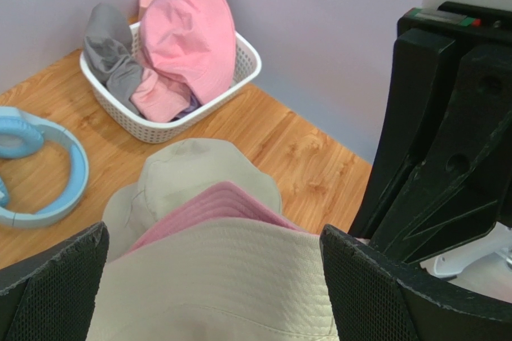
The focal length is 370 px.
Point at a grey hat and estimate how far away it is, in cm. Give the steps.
Position in the image: (107, 52)
Edges: (95, 7), (128, 108)
Size in the image = √((128 - 95)² + (108 - 7)²) = 106 px
Actual size ≈ 20.1 cm
Distance from the camera = focal length · actual size / size in the image = 370 · 20.1 / 106 = 70.2 cm
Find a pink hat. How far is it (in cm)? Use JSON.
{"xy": [195, 31], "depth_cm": 75.2}
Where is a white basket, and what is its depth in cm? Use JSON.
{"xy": [247, 60], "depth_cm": 81.6}
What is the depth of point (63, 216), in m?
0.591
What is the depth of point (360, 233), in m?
0.178
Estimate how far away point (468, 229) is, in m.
0.181
